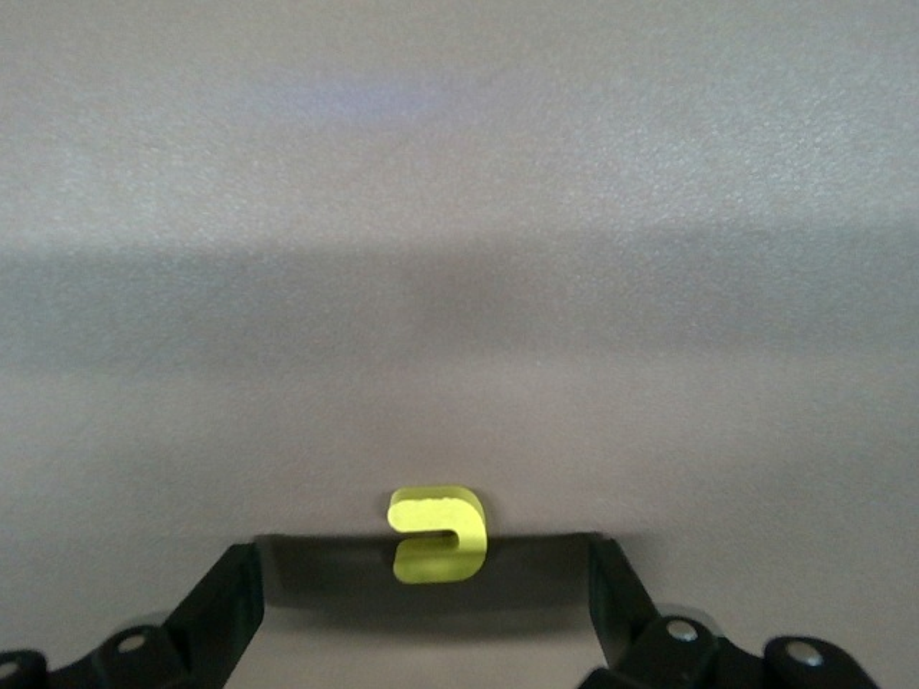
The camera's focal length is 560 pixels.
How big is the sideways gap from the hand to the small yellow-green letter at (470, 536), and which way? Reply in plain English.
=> Roughly 0.5 inches to the right.
